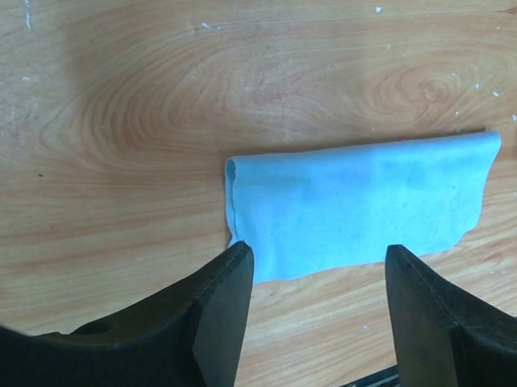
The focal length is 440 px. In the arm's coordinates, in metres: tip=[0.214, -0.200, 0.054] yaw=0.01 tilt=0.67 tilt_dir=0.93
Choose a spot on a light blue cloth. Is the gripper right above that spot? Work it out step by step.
Light blue cloth: pixel (333, 203)
Spot straight below the gripper: (276, 206)
Gap right in the image: about 0.028 m
Gap up in the image: about -0.003 m
Image right, in the arm's axes = (cos(yaw), sin(yaw)) = (cos(0.01), sin(0.01)) = (1.000, 0.010)
Image up, in the arm's axes = (-sin(yaw), cos(yaw)) = (-0.010, 1.000)
Move = gap right * image right + gap up * image up = 0.028 * (1.000, 0.010) + (-0.003) * (-0.010, 1.000) = (0.028, -0.003) m
New position = tip + move = (0.214, -0.200) + (0.028, -0.003) = (0.242, -0.203) m
Length of the move = sqrt(0.028^2 + (-0.003)^2) = 0.028 m
Lined up (within 0.02 m)? 0.028 >= 0.02, so no
